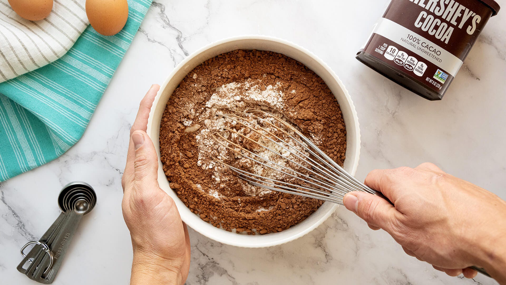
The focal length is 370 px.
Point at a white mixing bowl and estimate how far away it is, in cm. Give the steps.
Location: (291, 53)
Endpoints: (255, 35), (258, 247)
Apparent size = sqrt((258 - 255)^2 + (247 - 35)^2) = 212 px
Actual size: about 21.4 cm
Depth = focal length * actual size / apparent size = 370 * 21.4 / 212 = 37.3 cm
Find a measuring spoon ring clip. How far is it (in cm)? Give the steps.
Location: (45, 249)
Endpoints: (25, 244), (53, 261)
Apparent size = sqrt((53 - 25)^2 + (261 - 244)^2) = 33 px
Actual size: about 3.8 cm
Depth = focal length * actual size / apparent size = 370 * 3.8 / 33 = 42.6 cm
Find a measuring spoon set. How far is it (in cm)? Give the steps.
Location: (57, 233)
Endpoints: (31, 279), (87, 183)
Apparent size = sqrt((87 - 31)^2 + (279 - 183)^2) = 111 px
Actual size: about 13.0 cm
Depth = focal length * actual size / apparent size = 370 * 13.0 / 111 = 43.3 cm
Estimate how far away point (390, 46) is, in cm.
37.6
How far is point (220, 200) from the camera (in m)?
0.384
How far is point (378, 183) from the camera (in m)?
0.323
